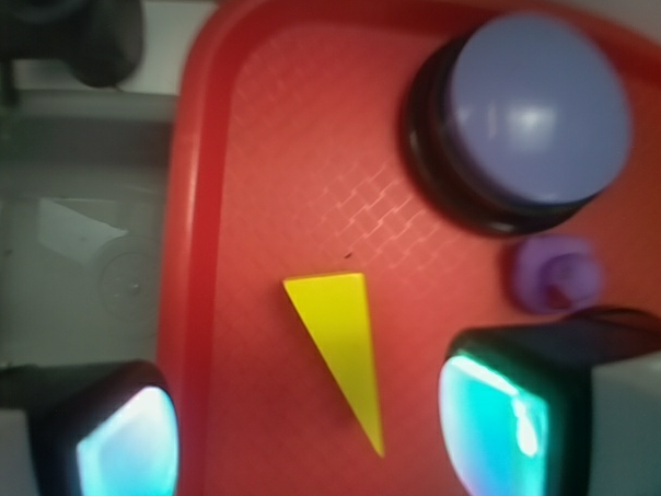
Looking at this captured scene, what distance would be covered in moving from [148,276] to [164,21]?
0.131 m

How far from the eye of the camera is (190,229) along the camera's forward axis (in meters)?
0.130

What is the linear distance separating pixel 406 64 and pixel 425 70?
0.014 m

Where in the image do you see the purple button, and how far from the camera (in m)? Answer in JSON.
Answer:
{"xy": [529, 108], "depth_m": 0.122}

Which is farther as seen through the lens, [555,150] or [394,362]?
[394,362]

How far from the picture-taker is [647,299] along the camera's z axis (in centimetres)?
15.8

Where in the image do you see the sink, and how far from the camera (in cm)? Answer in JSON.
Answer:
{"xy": [70, 240], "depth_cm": 19.3}

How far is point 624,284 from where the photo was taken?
0.517 feet

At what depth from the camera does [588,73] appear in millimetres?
125

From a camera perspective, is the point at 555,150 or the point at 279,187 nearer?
the point at 555,150

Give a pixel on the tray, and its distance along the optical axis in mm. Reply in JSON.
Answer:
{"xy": [210, 208], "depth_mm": 138}

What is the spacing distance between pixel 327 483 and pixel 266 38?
185 millimetres

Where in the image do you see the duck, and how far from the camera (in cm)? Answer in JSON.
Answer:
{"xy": [556, 273], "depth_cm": 13.4}

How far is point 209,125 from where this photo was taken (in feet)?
0.447

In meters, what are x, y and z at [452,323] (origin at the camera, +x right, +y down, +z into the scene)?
(0.050, 0.031, 0.149)

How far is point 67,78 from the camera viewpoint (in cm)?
15.7

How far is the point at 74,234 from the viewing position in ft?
0.635

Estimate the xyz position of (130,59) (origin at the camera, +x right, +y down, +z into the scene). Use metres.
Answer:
(-0.089, -0.084, 0.152)

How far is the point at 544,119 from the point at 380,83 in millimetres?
66

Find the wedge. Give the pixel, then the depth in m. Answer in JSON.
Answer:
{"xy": [341, 348], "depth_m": 0.116}

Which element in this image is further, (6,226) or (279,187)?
(6,226)

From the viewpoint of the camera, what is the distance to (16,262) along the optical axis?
18.9 cm
